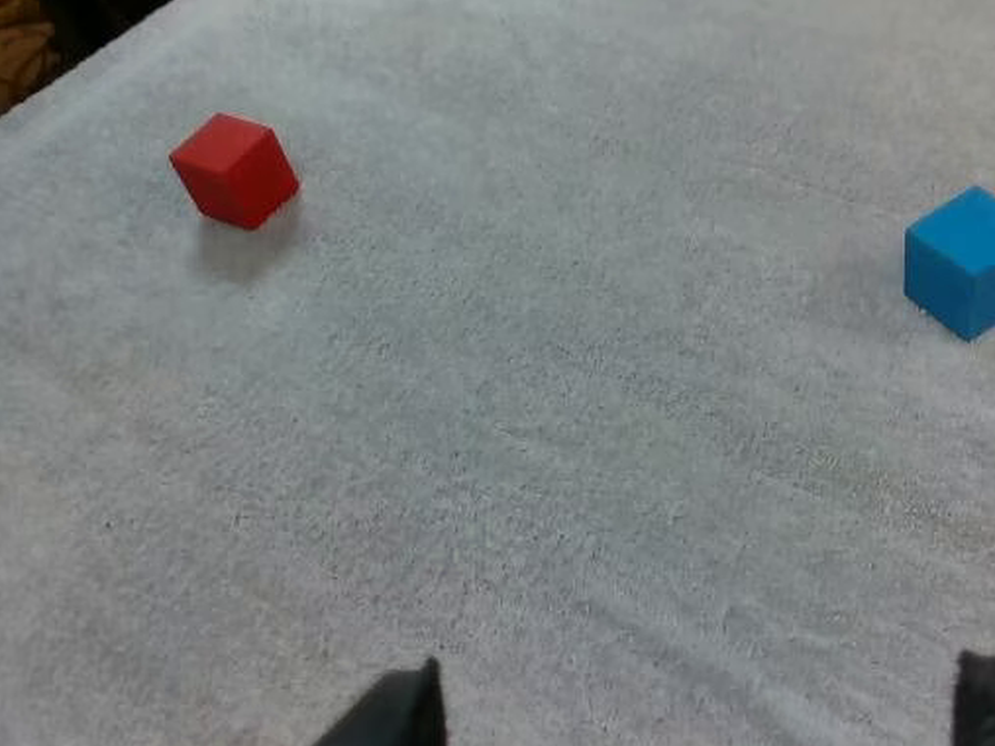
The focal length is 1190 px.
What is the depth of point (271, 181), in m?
0.627
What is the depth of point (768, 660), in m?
0.428
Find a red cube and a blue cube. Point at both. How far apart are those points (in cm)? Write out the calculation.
Red cube: at (234, 169), depth ≈ 60.4 cm
Blue cube: at (976, 252), depth ≈ 49.3 cm
Gap in the image plane ≈ 34.6 cm
Depth gap = 60.4 − 49.3 = 11.1 cm
Total distance = √(gap in the image plane² + depth gap²) = √(34.6² + 11.1²) = 36.3 cm
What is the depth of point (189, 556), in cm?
49.5
